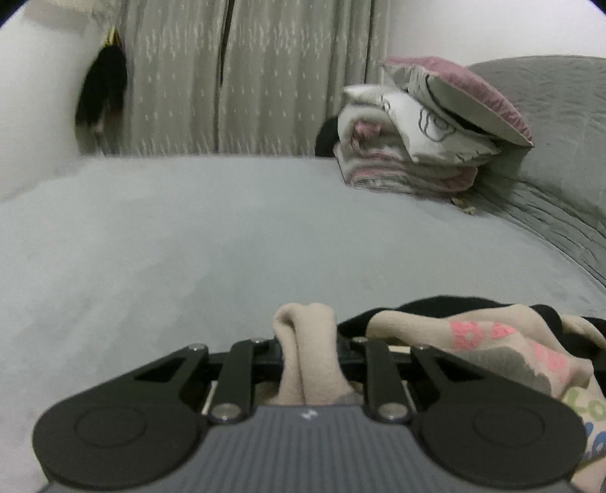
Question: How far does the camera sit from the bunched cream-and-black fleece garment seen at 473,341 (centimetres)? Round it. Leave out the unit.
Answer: 13

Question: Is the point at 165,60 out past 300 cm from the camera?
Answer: no

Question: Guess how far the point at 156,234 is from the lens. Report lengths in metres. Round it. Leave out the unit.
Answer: 0.44

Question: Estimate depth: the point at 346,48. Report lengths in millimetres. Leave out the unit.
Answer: 1937

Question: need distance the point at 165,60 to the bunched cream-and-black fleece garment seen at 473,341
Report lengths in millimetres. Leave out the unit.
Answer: 2756

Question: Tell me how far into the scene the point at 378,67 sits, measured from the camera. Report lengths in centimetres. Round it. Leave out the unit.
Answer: 205

